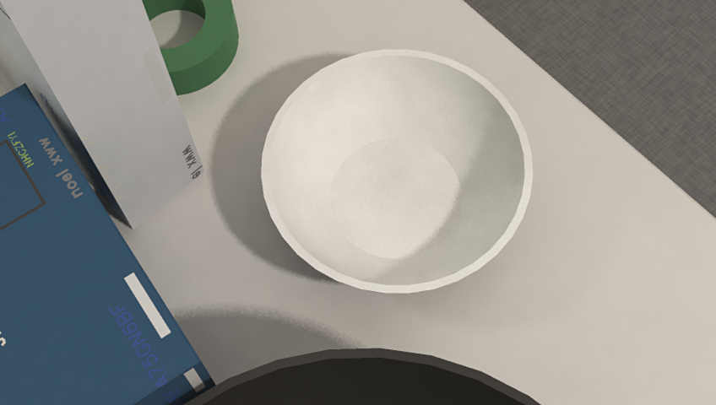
- How far does the camera sit from the surface at 93,305, in centimeters?
- 31.5 cm
- How far does the camera sit from the bowl seen at 397,170, in centimeters?
- 42.2 cm
- How far does the camera sit from the surface at 486,224, in centimeters?
- 40.1 cm
- How far does the camera sit from the surface at 64,360, in centimeters?
- 30.9 cm
- How far does the camera sit from the surface at 77,159, in centimeters?
- 40.0 cm
- How far does the camera sit from the surface at 550,288, in centimeters?
- 40.5 cm
- From the camera, how far is the surface at 473,363, in centimeters?
- 39.3 cm
